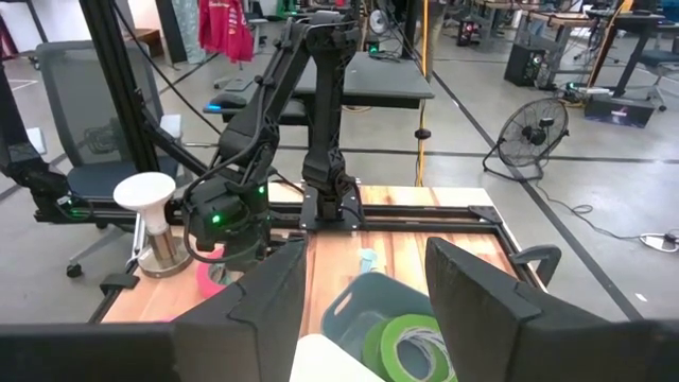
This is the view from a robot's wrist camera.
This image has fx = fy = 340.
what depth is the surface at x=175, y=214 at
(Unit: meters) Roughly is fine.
Looks like 0.76 m.
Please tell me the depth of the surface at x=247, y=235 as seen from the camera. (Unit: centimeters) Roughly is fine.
It's about 51 cm away.
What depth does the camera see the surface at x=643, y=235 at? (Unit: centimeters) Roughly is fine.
It's 211 cm away.
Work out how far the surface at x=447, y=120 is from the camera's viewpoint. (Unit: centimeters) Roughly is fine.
Roughly 363 cm from the viewpoint.
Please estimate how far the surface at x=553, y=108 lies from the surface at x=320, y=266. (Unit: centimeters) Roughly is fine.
Somewhere around 249 cm.
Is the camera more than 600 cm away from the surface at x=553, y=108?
no
